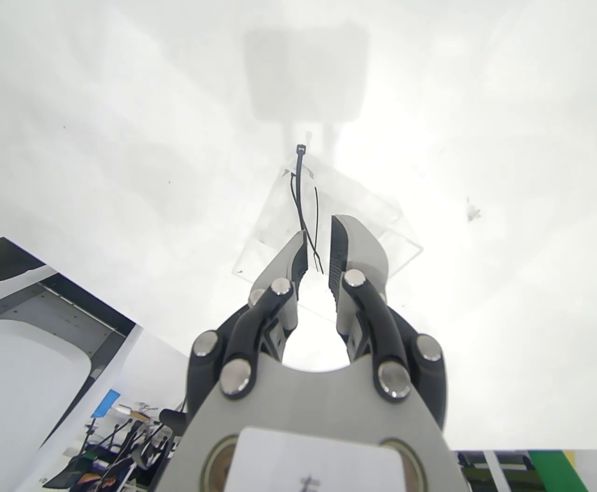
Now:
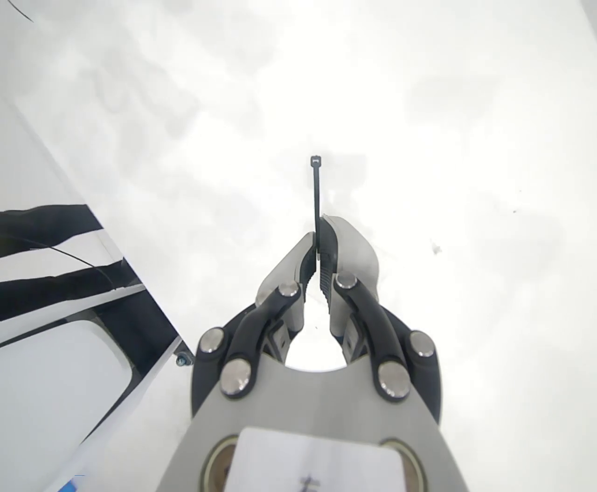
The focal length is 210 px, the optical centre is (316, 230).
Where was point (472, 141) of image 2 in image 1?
out of view
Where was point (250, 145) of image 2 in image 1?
[119, 11]
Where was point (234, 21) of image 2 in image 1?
out of view
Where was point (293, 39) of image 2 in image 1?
out of view
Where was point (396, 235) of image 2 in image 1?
[412, 195]
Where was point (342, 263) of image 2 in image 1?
moved
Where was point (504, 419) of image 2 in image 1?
[502, 380]
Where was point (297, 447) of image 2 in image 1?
on the gripper
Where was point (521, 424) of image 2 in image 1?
[519, 384]
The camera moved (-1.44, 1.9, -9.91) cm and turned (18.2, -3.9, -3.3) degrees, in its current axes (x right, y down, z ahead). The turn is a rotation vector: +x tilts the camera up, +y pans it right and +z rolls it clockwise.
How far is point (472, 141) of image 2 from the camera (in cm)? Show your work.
Same point in image 1: out of view, so can't triangulate
Depth ~ 20.7 cm
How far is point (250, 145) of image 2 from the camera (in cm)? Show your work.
Same point in image 1: (119, 11)
Lens distortion: small
With the camera's turn undone = (119, 11) rotated by (-18.2, 3.9, 3.3) degrees = (190, 118)
Disparity in x = 190 - 250 = -60 px
Pixels from centre = 190 - 316 = -126 px
Depth = (focal length * move right - pixels from centre * move ahead) / disparity = (210 * (-1.44) - (-126) * (-9.91)) / (-60) = (-302.4 - 1248.66) / (-60) = -1551.06 / (-60) = 25.9 cm
